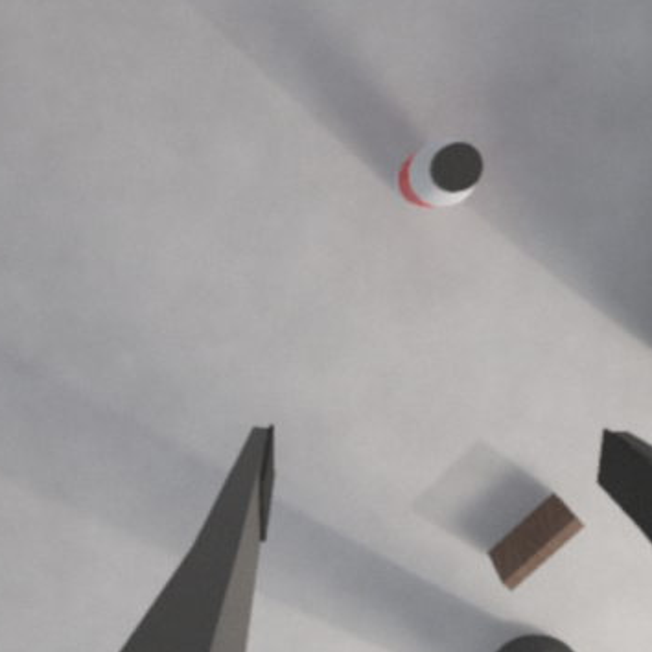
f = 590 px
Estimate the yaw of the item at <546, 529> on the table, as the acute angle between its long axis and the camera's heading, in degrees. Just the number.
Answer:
45
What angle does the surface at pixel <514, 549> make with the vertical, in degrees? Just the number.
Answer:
0
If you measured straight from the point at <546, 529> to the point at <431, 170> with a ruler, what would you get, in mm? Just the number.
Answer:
326
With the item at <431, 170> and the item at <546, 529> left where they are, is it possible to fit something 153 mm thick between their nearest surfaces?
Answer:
yes
